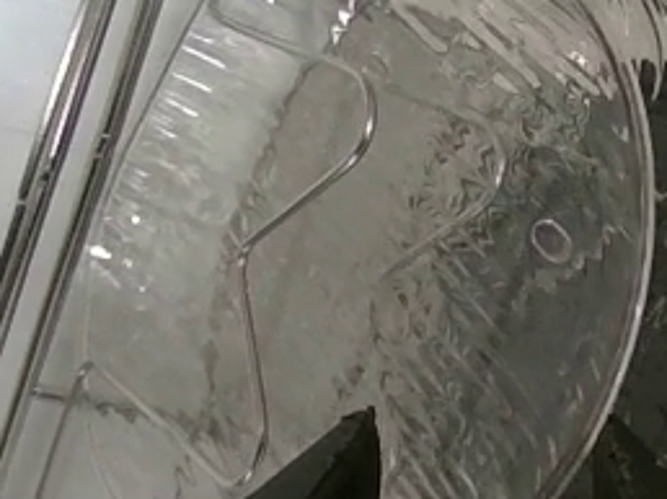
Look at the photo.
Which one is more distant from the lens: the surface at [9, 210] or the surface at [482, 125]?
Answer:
surface at [9, 210]
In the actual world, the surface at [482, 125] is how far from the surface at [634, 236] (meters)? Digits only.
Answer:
0.039
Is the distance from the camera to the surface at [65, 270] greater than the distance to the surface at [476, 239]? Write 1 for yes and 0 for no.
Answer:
1
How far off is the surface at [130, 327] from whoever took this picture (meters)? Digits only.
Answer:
0.251
